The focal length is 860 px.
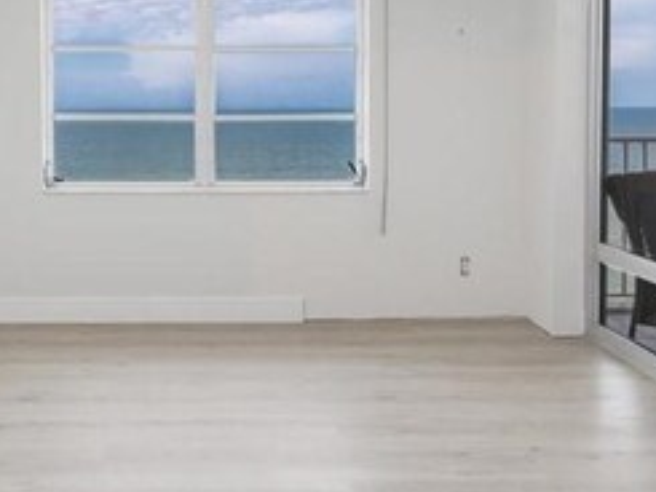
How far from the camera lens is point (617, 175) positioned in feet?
15.3

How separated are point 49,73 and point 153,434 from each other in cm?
241

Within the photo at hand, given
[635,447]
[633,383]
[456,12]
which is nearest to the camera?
[635,447]

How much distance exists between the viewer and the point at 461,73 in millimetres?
5040

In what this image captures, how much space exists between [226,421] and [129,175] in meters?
1.95

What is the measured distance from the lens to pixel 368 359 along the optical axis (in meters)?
4.41

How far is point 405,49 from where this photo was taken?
16.2ft

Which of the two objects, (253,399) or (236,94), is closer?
(253,399)

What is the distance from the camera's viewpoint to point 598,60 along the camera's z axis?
467 cm

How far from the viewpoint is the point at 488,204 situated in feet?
17.0

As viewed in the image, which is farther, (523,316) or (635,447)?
(523,316)

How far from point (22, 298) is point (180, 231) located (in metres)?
0.99

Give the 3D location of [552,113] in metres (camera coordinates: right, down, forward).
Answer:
(1.17, -0.73, 4.75)

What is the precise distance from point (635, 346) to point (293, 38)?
2384 millimetres

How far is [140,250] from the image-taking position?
4.94 m

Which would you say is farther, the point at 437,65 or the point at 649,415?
the point at 437,65

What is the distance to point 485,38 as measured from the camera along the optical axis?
5.03 meters

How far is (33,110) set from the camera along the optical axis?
4.68 meters

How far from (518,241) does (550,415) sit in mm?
1670

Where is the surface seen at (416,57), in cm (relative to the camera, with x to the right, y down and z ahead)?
(49, -110, 497)

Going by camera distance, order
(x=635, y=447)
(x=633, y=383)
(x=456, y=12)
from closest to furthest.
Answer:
(x=635, y=447), (x=633, y=383), (x=456, y=12)

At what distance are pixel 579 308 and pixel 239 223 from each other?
1890mm

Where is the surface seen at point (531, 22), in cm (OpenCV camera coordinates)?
(113, -128, 496)
